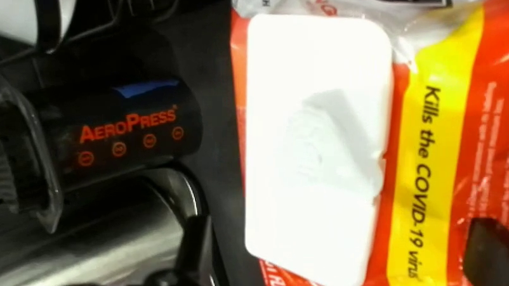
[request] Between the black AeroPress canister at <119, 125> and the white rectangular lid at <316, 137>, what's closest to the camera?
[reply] white rectangular lid
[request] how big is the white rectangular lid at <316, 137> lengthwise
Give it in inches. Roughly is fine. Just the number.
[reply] 4
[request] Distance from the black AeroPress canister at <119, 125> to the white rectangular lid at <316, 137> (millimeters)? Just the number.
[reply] 174
